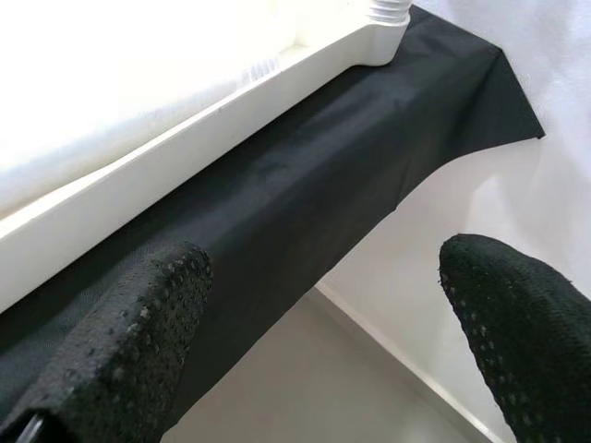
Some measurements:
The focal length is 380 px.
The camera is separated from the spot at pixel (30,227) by 15 centimetres.
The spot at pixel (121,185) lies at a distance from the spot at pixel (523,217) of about 45 centimetres.
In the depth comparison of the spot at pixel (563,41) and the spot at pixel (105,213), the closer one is the spot at pixel (105,213).
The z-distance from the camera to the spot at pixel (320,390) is 81 centimetres.
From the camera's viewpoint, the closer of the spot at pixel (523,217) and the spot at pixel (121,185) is the spot at pixel (121,185).
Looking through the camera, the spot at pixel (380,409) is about 80 centimetres away.
